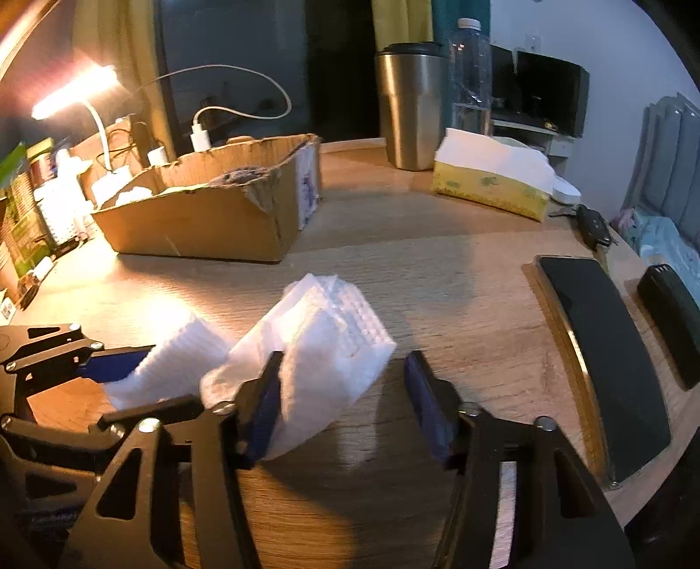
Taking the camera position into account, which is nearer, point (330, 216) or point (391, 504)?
point (391, 504)

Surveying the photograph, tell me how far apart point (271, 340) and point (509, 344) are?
12.7 cm

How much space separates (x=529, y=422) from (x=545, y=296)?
0.092m

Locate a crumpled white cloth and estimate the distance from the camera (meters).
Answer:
(333, 332), 0.112 meters

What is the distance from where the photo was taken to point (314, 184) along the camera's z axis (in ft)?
0.774

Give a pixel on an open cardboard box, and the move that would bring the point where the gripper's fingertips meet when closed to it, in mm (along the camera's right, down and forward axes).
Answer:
(210, 227), offset (-101, -80, 49)

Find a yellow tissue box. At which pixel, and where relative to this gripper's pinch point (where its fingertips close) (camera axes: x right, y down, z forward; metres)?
(489, 184), offset (0.134, -0.132, 0.085)

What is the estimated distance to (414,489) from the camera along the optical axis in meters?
0.085

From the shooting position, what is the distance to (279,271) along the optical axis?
193mm

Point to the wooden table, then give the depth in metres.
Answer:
(437, 297), 0.160 metres

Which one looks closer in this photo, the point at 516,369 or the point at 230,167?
the point at 516,369

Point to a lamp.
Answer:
(75, 87)

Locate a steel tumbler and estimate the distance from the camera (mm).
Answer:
(411, 113), 259 mm

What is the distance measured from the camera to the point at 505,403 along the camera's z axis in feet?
0.346

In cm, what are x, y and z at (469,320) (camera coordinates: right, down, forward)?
(7.2, 2.0, 14.4)

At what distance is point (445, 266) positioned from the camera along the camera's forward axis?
0.589ft

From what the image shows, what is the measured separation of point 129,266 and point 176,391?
0.671ft

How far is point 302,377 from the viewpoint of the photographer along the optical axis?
0.101m

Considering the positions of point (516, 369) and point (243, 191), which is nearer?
point (516, 369)

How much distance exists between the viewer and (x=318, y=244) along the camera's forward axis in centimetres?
21.1

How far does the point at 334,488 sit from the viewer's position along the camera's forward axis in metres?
0.089

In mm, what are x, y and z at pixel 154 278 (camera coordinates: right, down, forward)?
(-178, -7, 205)

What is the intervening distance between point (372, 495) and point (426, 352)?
0.077 m
